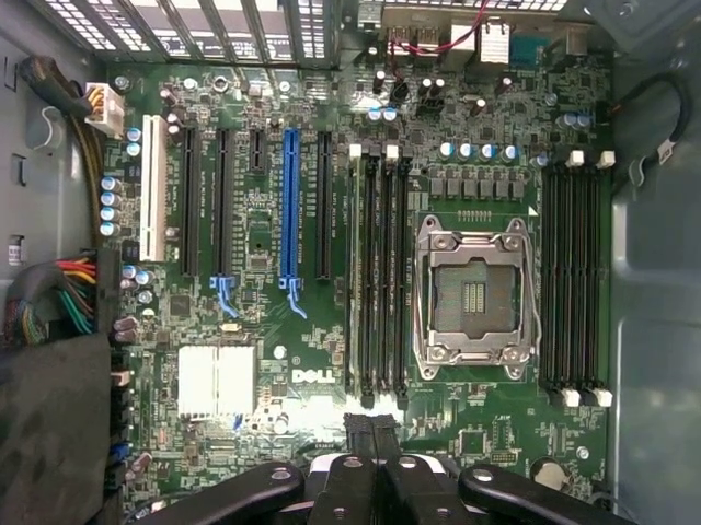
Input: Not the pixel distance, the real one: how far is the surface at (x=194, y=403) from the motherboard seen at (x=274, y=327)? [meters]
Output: 0.065
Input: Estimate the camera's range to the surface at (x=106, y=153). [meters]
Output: 0.266
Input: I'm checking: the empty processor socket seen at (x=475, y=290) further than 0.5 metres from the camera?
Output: No
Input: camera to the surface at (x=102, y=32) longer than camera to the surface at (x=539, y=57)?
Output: No
